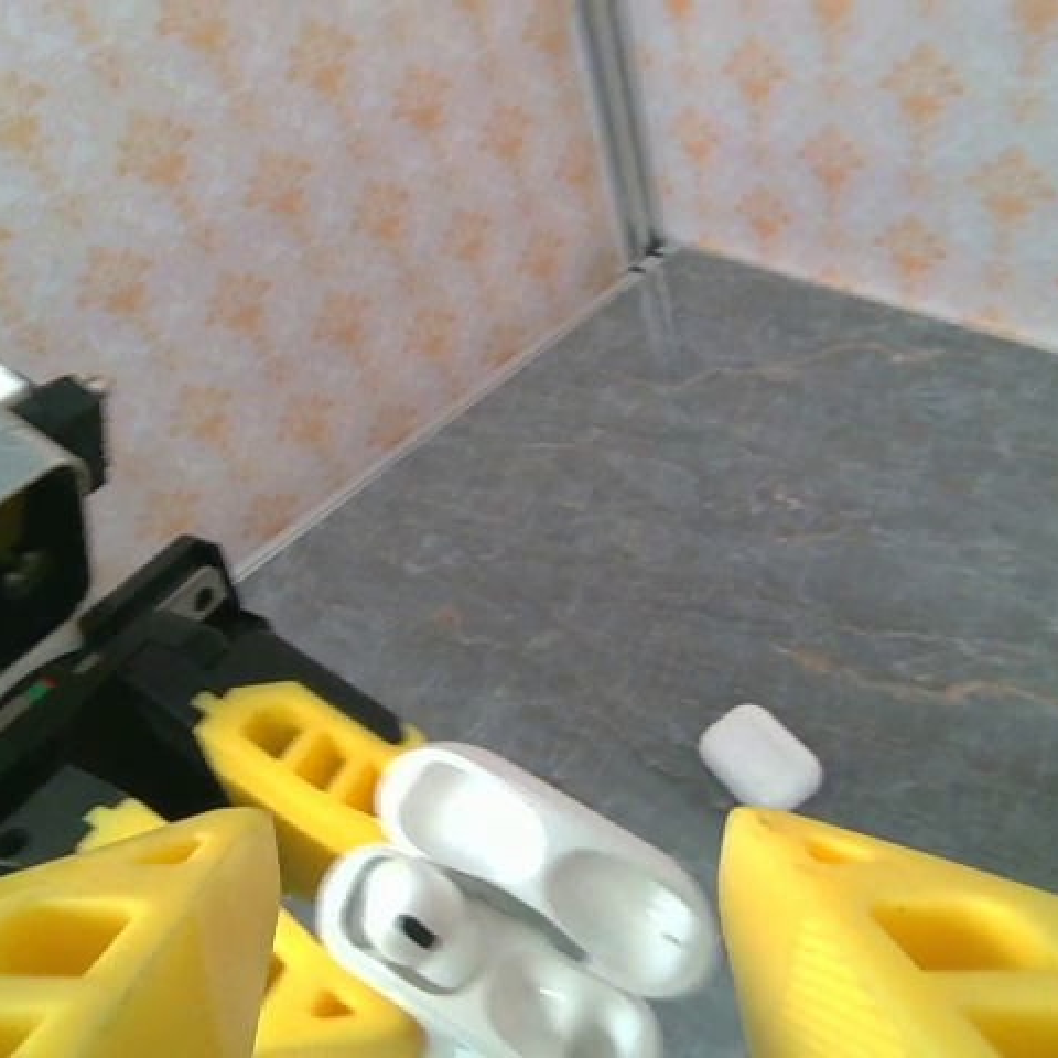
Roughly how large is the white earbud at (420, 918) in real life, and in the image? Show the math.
Real size ≈ 2.2 cm
Opposite edges: (361, 889), (483, 950)
Apparent size = √((483 - 361)² + (950 - 889)²) = 136 px
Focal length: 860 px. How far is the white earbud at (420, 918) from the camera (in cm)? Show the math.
Distance from the camera = focal length × real size / apparent size = 860 × 2.2 / 136 = 13.9 cm
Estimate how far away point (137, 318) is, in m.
0.641
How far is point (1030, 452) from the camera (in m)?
0.549
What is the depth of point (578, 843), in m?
0.138
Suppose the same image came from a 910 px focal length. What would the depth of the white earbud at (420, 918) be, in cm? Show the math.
Distance from the camera = focal length × real size / apparent size = 910 × 2.2 / 136 = 14.7 cm
